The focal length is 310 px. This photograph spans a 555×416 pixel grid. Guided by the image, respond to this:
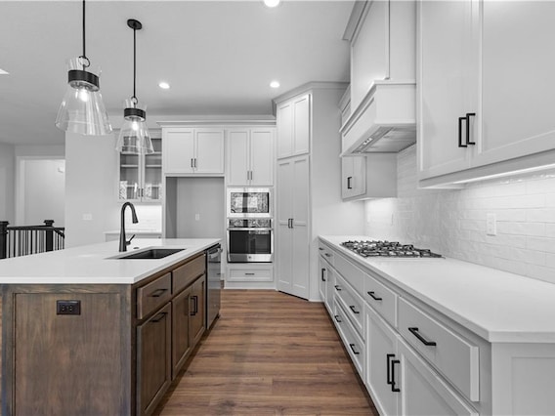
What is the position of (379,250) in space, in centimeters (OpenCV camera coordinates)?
(72, 30, 221)

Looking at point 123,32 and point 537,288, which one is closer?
point 537,288

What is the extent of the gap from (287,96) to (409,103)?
2.90 m

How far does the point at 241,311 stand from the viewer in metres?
3.79

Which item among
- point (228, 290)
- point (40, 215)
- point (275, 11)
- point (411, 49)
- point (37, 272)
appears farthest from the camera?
point (40, 215)

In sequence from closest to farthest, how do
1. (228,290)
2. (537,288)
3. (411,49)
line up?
(537,288)
(411,49)
(228,290)

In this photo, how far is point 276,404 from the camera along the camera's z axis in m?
1.94

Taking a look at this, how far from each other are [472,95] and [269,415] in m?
1.97

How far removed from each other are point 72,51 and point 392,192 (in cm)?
369

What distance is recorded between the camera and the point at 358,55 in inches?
104

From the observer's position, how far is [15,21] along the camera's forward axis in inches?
112

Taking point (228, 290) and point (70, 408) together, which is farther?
point (228, 290)

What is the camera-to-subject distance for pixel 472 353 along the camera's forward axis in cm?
88

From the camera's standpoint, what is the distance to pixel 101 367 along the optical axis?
1471 mm

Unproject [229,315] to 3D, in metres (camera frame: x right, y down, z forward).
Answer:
(-0.56, 1.25, 3.61)

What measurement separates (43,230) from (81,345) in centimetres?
574

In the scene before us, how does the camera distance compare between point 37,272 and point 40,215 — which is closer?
point 37,272

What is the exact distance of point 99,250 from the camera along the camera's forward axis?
2.47 meters

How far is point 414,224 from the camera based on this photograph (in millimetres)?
2650

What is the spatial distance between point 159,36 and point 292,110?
1993 millimetres

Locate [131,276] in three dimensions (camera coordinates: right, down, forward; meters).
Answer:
(-0.70, 0.33, 1.48)

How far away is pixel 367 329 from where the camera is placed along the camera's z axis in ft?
6.23

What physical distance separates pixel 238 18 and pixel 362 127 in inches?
62.8
